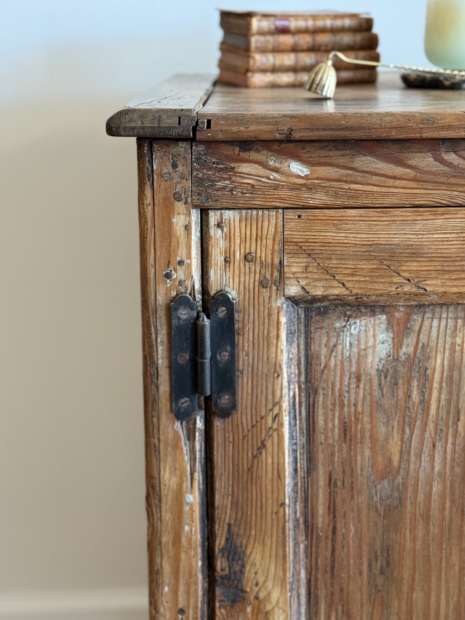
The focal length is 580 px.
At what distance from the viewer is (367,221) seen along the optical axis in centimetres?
53

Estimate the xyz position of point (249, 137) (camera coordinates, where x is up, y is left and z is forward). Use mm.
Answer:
(146, -15, 496)

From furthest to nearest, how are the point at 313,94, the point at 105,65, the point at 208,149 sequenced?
the point at 105,65 → the point at 313,94 → the point at 208,149

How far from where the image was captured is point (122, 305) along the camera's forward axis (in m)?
1.08

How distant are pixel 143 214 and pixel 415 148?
0.25 meters

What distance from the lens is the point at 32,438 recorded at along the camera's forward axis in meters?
1.12

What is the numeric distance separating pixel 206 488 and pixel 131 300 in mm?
555

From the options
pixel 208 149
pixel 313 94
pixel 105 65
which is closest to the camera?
pixel 208 149

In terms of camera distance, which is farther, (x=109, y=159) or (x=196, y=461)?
(x=109, y=159)

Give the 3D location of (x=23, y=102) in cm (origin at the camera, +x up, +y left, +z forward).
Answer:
(36, 36, 100)

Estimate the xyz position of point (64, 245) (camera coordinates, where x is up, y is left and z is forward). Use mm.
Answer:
(117, 304, 1056)

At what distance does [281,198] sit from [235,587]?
39 cm

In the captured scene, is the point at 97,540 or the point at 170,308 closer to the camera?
the point at 170,308

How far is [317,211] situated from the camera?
0.53m

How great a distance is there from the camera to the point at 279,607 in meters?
0.59

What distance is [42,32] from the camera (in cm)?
99

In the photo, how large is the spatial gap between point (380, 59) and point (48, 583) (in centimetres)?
116

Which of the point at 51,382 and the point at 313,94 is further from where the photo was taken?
the point at 51,382

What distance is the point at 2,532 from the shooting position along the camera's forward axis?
114cm

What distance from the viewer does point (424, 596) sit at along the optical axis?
0.62 m

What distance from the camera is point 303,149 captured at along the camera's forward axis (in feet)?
1.67

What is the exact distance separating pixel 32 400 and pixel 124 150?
1.62ft

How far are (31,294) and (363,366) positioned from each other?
27.9 inches
